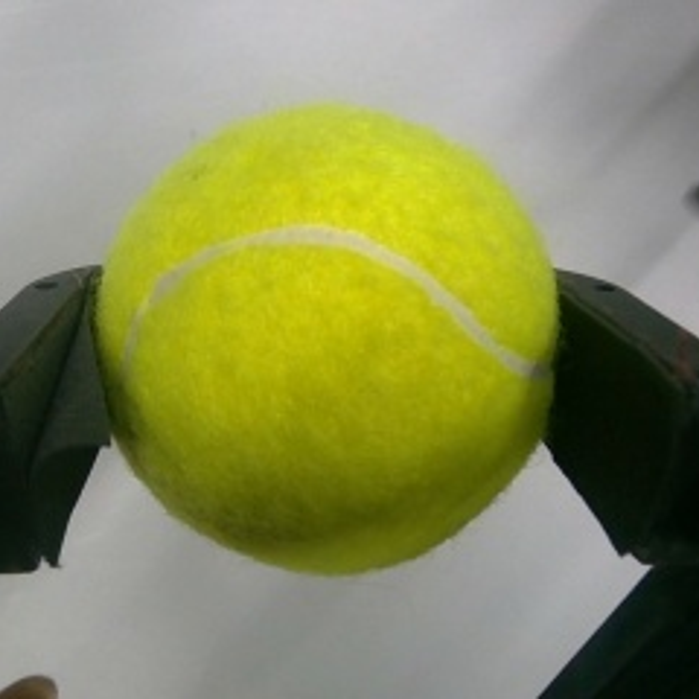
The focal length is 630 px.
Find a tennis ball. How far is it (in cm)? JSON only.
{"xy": [327, 313], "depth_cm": 7.7}
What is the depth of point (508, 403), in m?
0.085
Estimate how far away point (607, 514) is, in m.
0.090
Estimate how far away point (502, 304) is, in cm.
8.4
